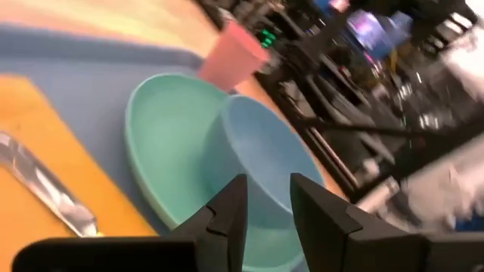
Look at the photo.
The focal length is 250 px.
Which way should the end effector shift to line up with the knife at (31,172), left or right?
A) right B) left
B

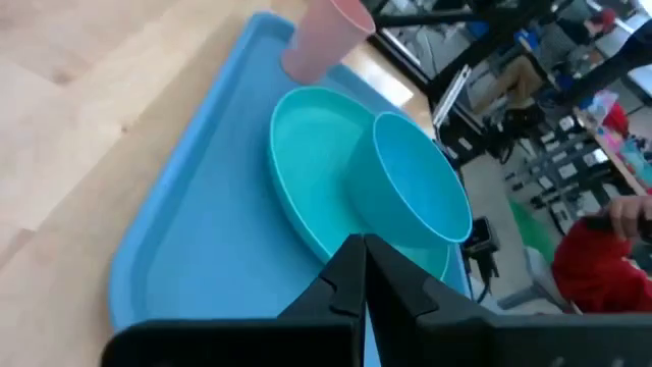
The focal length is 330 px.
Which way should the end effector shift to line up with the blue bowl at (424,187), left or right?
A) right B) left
A

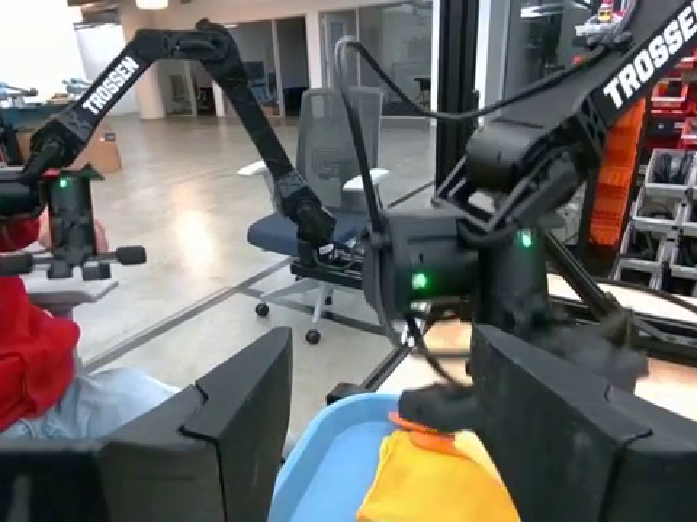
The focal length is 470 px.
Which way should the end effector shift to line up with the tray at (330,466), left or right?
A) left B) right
A

